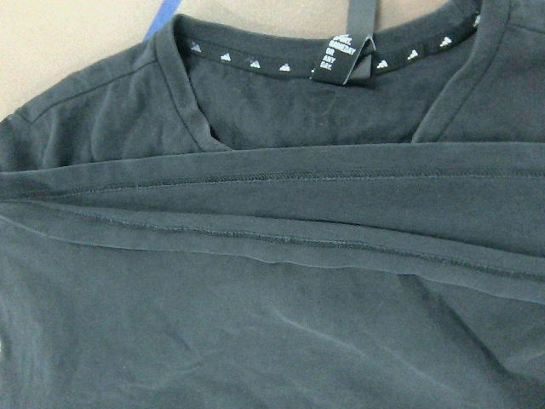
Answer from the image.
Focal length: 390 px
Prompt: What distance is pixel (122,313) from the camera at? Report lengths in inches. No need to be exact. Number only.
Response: 12

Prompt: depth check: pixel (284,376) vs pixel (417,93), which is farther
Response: pixel (284,376)

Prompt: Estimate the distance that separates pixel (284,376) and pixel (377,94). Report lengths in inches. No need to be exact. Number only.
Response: 8

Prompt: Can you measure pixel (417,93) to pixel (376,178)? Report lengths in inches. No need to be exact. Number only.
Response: 2

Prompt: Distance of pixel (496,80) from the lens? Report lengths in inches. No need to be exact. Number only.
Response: 9

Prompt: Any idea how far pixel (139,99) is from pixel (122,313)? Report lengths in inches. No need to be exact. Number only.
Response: 7

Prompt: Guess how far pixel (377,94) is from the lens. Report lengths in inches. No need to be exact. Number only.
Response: 10

